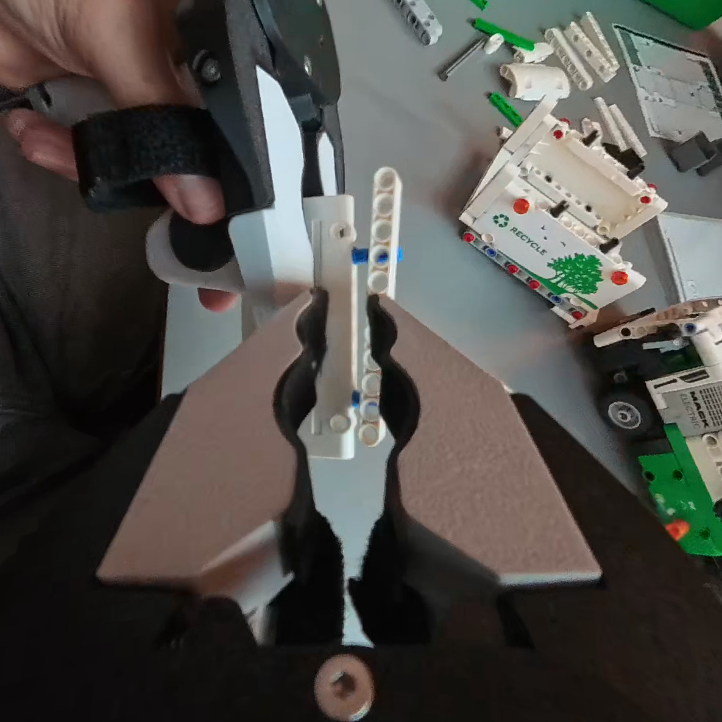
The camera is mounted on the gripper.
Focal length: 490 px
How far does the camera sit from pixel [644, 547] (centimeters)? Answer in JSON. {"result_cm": 6.9}
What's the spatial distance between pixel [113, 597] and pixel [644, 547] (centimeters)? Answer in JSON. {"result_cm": 7.1}
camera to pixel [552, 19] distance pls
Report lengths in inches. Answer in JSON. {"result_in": 15.5}
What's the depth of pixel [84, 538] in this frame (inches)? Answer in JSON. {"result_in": 2.7}
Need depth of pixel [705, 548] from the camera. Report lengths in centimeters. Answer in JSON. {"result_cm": 26.6}
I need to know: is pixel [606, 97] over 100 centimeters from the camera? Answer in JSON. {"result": false}
